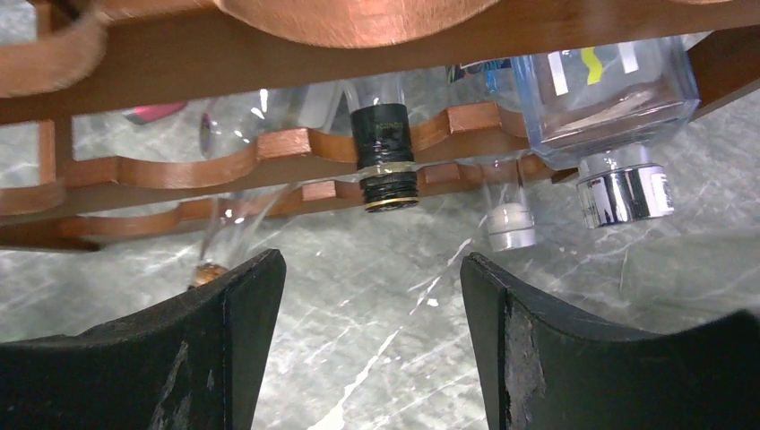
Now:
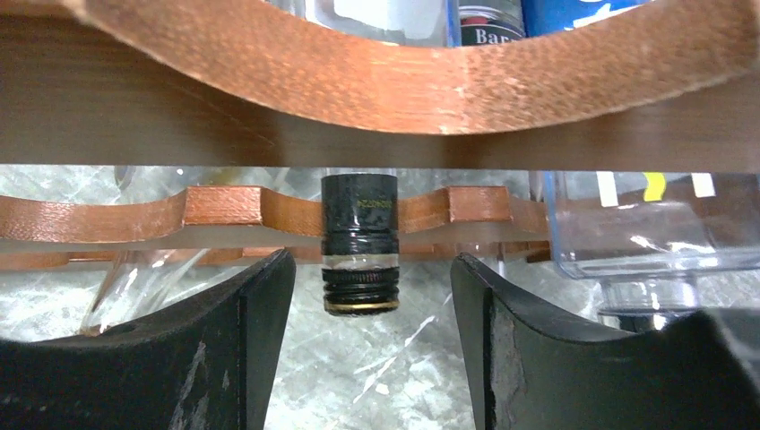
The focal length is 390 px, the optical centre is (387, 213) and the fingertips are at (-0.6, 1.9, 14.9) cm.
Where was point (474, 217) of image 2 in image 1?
[470, 127]
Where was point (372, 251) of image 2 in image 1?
[392, 160]
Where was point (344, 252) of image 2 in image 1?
[372, 163]
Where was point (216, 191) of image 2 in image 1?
[276, 134]
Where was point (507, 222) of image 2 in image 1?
[498, 128]
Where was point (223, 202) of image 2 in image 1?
[282, 141]
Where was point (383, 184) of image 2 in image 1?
[394, 110]
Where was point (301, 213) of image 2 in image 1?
[339, 146]
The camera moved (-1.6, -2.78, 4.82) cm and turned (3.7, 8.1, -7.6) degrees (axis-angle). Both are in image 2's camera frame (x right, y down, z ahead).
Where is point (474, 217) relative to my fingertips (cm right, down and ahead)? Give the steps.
In image 1: (470, 127)
Lens distortion: small
Without the rotation = (470, 127) rotated by (-3.7, -8.1, 7.6) degrees = (422, 162)
Disparity in y = 162 - 217 = -55 px
Pixels from centre = 162 - 213 = -51 px
Depth = (focal length × move down - pixels from centre × move ahead) / disparity = (390 × (-2.78) - (-51) × 4.82) / (-55) = (-1084.2 - (-245.82)) / (-55) = -838.38 / (-55) = 15.2 cm
Right of the camera = (x - centre x) × depth / focal length = (474 - 387) × 15.2 / 390 = 3.4 cm
Down from the camera = (y - centre y) × depth / focal length = (217 - 213) × 15.2 / 390 = 0.2 cm
From the fingertips = (right, down, depth) - fingertips = (3.4, 0.2, 15.2) - (-0.6, 1.9, 14.9) = (4.0, -1.7, 0.3) cm
Would closing now pinch that exact spot? no
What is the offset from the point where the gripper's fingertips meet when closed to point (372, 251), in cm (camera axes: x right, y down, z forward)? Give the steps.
In image 1: (392, 160)
Lens distortion: small
Without the rotation = (392, 160) rotated by (-3.7, -8.1, 7.6) degrees = (342, 183)
Disparity in y = 183 - 251 = -68 px
Pixels from centre = 183 - 213 = -30 px
Depth = (focal length × move down - pixels from centre × move ahead) / disparity = (390 × (-2.78) - (-30) × 4.82) / (-68) = (-1084.2 - (-144.6)) / (-68) = -939.6 / (-68) = 13.8 cm
Right of the camera = (x - centre x) × depth / focal length = (372 - 387) × 13.8 / 390 = -0.5 cm
Down from the camera = (y - centre y) × depth / focal length = (251 - 213) × 13.8 / 390 = 1.3 cm
From the fingertips = (right, down, depth) - fingertips = (-0.5, 1.3, 13.8) - (-0.6, 1.9, 14.9) = (0.1, -0.6, -1.1) cm
Would closing now pinch that exact spot? maybe
